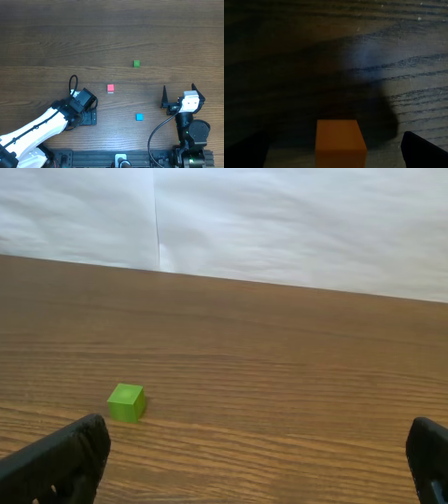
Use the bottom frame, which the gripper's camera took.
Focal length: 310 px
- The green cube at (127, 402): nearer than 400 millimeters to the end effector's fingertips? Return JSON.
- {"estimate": true}
